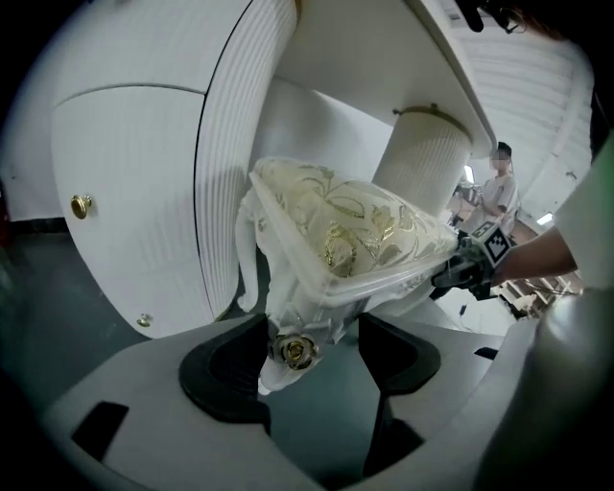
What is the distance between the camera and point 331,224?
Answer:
approximately 0.058m
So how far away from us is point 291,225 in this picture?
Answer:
approximately 0.079m
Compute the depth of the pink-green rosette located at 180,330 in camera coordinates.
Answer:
I don't see any pink-green rosette in this image.
